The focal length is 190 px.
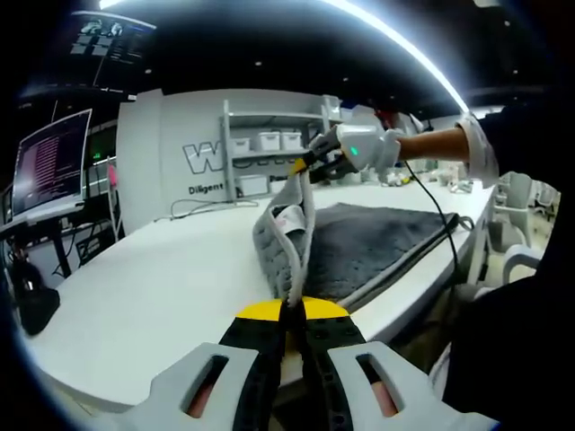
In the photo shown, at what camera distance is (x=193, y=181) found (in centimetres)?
251.0

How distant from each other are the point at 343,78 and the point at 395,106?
79.83 inches

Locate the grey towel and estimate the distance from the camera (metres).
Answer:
(377, 247), 0.199 metres

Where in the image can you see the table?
(135,297)

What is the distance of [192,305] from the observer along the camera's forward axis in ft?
0.455

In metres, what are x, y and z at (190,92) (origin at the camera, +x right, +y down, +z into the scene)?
(-1.611, -1.970, 2.264)

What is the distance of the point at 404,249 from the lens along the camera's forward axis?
17.7 centimetres

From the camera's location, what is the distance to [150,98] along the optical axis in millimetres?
1843

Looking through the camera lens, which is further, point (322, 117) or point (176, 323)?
point (322, 117)

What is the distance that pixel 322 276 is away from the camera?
0.520 feet

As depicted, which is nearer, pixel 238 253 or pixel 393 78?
pixel 238 253

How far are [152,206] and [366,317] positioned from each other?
278.7 cm

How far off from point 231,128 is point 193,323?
2.981 m

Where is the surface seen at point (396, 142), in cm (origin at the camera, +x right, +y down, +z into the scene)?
(13.2, -9.1, 19.9)

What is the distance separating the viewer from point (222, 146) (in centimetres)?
266.2

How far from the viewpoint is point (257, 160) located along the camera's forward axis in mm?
2896

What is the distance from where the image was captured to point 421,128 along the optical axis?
1.650 meters

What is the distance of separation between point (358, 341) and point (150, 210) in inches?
110.58
